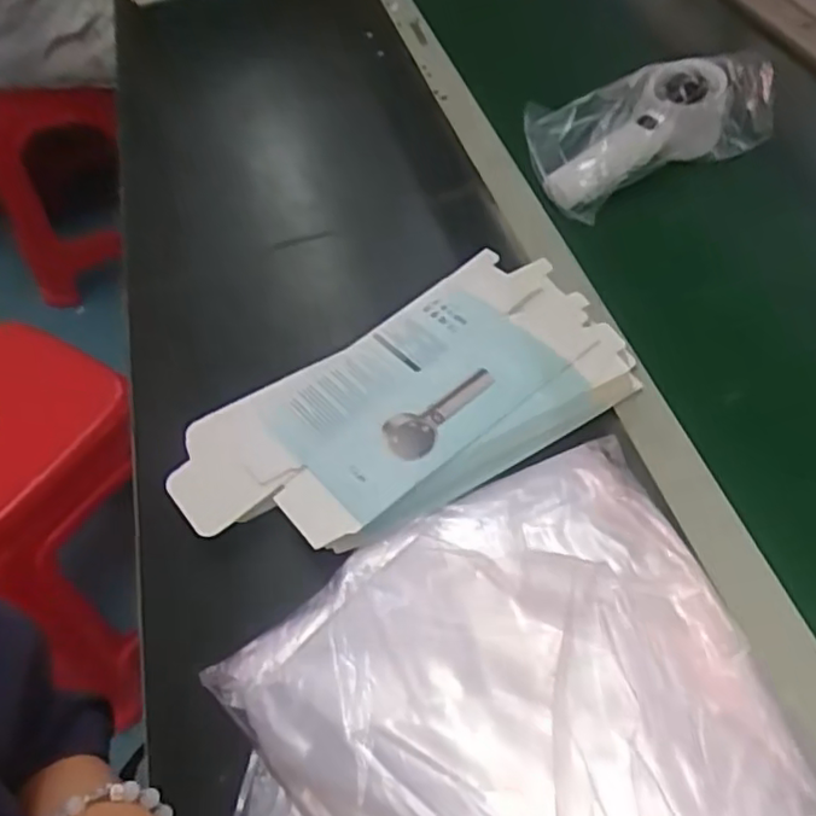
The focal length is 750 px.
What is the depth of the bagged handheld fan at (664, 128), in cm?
59.9
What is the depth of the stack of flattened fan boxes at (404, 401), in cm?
47.4
